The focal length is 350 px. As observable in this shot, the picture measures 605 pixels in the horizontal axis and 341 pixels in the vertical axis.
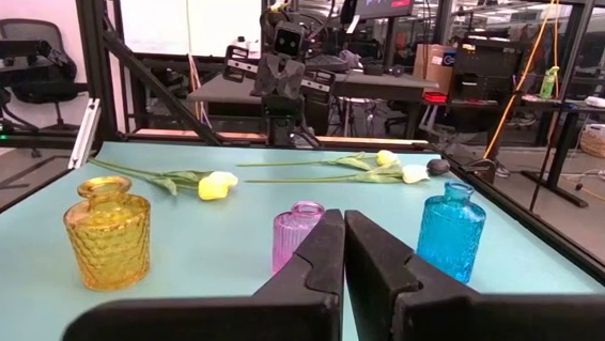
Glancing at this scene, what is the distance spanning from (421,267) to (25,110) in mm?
4078

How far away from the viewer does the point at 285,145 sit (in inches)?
30.24

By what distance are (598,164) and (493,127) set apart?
1.96 meters

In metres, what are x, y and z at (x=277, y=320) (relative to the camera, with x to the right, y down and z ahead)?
(-0.002, 0.015, 0.035)

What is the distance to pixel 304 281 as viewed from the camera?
0.06 metres

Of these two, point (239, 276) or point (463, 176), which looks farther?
point (463, 176)

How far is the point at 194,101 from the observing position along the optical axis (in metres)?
1.05

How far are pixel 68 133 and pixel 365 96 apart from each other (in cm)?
77.3

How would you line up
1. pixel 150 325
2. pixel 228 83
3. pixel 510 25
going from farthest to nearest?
pixel 510 25, pixel 228 83, pixel 150 325

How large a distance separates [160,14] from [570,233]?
141.28 inches

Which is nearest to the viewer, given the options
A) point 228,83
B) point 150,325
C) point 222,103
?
point 150,325

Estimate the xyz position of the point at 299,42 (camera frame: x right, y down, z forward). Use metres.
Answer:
(-0.004, -0.207, 0.555)

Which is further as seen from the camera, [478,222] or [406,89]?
[406,89]

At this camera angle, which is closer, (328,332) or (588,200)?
(328,332)

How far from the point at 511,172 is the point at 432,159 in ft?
10.32

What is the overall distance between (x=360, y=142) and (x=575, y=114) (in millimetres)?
2873

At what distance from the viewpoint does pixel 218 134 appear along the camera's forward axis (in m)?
0.77

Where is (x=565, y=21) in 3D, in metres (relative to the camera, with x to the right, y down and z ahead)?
(2.691, -1.518, 3.371)

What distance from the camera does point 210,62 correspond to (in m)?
3.14

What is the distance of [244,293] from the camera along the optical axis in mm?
352

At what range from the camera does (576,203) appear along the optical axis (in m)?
2.71

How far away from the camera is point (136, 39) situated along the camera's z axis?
10.102ft

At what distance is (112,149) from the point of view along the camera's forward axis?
2.296ft
